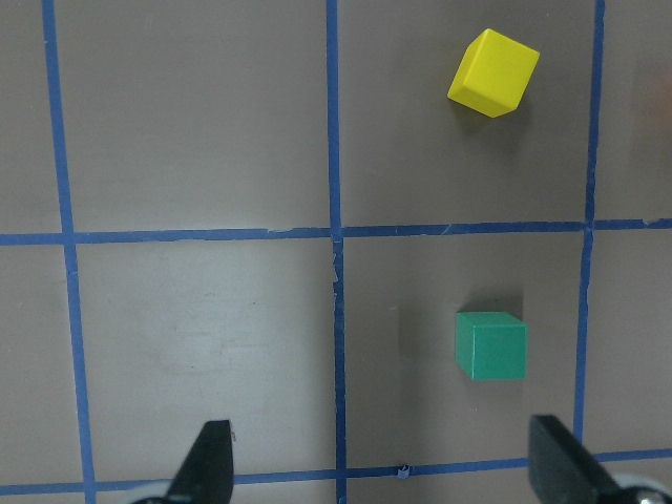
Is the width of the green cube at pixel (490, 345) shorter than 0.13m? Yes.
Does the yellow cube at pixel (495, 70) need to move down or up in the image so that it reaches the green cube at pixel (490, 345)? Down.
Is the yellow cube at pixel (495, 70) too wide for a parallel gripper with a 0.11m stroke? No.
